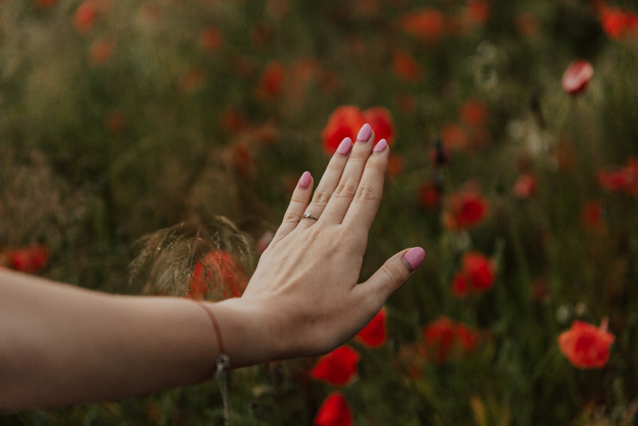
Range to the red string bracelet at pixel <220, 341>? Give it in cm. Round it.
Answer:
35 cm
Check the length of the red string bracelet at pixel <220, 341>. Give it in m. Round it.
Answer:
0.05 m
